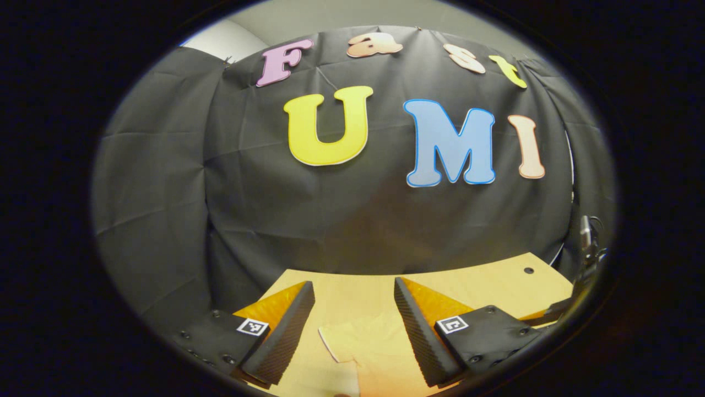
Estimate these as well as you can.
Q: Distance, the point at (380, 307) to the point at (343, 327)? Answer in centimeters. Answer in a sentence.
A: The actual distance between the point at (380, 307) and the point at (343, 327) is close to 13.7 centimeters.
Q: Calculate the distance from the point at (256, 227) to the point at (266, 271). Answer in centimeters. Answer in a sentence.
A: Going straight from the point at (256, 227) to the point at (266, 271) covers 25.4 centimeters.
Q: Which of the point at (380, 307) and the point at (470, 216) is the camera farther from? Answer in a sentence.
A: Ranking the point at (380, 307) and the point at (470, 216) by depth, the farther comes out as the point at (470, 216).
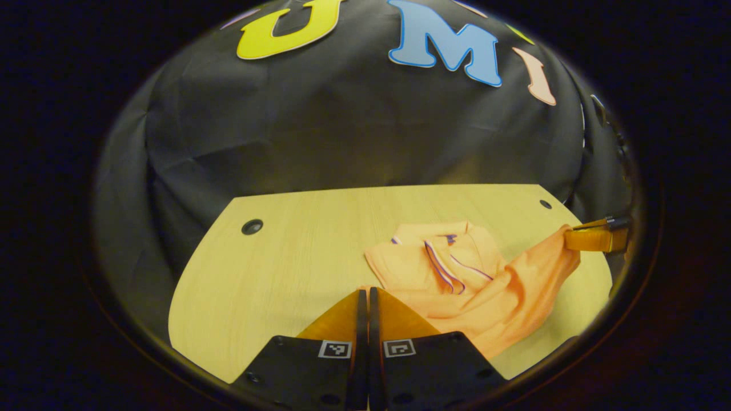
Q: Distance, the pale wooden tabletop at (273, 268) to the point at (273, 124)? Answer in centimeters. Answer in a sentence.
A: The actual distance between the pale wooden tabletop at (273, 268) and the point at (273, 124) is close to 37.1 centimeters.
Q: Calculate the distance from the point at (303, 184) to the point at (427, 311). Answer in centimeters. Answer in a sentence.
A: Going straight from the point at (303, 184) to the point at (427, 311) covers 44.4 centimeters.
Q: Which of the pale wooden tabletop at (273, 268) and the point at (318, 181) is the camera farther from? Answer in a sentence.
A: Ranking the pale wooden tabletop at (273, 268) and the point at (318, 181) by depth, the farther comes out as the point at (318, 181).
